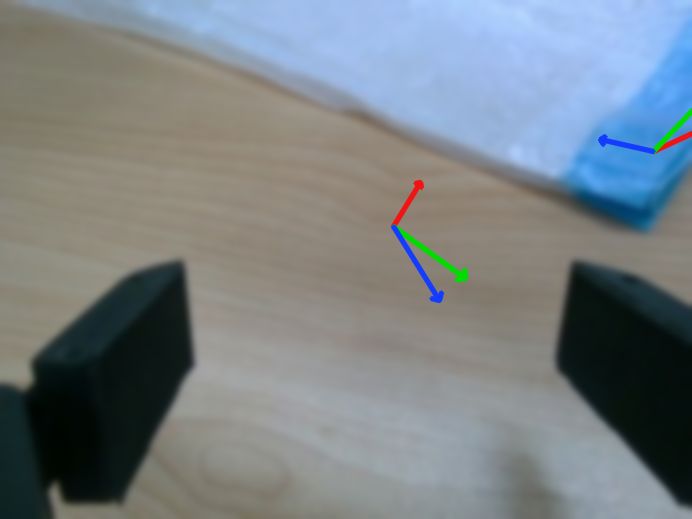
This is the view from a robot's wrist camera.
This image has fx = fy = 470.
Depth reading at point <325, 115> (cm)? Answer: ~22.0cm
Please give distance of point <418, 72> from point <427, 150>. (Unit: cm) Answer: ~6.0cm
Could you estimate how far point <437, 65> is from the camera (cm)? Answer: ~23.5cm
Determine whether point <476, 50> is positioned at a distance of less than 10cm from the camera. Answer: No
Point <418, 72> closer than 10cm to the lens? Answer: No
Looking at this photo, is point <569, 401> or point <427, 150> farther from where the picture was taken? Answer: Point <427, 150>
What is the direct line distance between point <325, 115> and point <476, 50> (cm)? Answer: ~8.8cm
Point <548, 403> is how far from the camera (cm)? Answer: ~12.9cm
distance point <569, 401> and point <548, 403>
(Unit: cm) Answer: ~0.6cm
